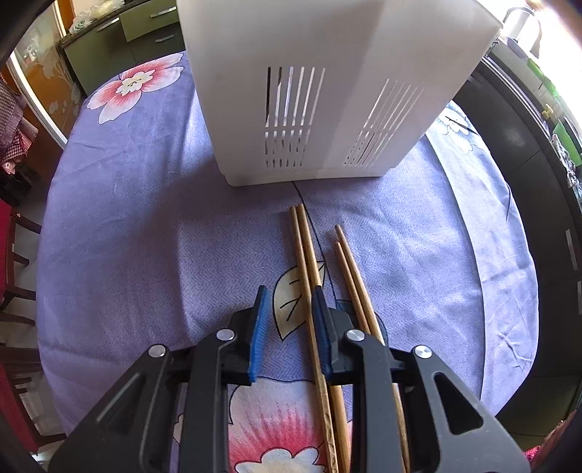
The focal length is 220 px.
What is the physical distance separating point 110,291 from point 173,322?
58 mm

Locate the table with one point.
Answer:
(145, 236)

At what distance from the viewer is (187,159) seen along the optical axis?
160 millimetres

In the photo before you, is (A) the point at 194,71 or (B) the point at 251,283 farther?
(B) the point at 251,283

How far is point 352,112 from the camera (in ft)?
0.315

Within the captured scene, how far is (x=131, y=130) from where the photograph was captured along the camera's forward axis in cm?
16.9

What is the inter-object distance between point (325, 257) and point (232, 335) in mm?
85

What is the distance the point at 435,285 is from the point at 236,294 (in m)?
0.149

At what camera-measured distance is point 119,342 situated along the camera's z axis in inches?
4.37

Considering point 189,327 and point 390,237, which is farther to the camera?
point 390,237

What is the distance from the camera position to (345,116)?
10.0 centimetres

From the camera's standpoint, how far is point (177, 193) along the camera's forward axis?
150 mm

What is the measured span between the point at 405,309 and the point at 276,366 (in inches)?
3.82

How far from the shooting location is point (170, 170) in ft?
0.511

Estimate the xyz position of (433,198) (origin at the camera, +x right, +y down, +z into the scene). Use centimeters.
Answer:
(13.3, -3.7, 17.4)

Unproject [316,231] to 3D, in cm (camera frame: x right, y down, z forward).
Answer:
(1.8, -0.4, 15.1)

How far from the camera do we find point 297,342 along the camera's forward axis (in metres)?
0.127

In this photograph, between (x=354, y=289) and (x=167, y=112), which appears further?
(x=167, y=112)
